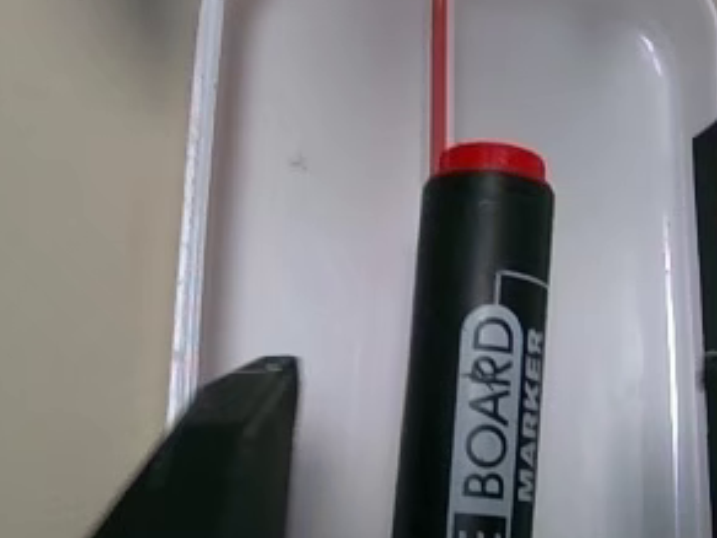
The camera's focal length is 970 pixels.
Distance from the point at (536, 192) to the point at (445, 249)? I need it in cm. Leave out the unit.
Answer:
1.5
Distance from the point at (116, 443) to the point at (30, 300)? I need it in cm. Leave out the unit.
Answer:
2.6
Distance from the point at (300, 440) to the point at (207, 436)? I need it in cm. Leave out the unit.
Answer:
5.4
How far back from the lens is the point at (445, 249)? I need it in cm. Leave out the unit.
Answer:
13.4
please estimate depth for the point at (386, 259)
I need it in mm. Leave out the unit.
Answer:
161
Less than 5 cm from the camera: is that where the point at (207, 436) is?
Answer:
nope
